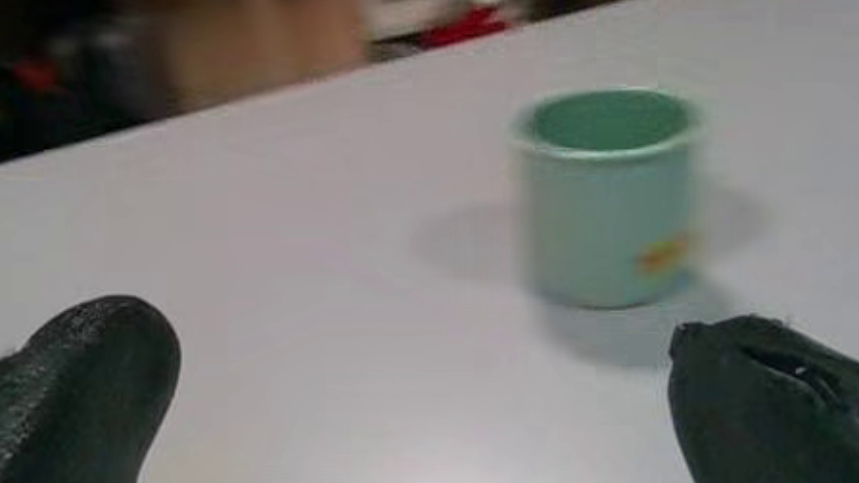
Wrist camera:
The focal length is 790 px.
**Does the mug measure less than 52 mm from side to side?
A. No
B. Yes**
A.

**How far away does the mug sit from the point where this was shot?
A. 164 mm
B. 319 mm**
B.

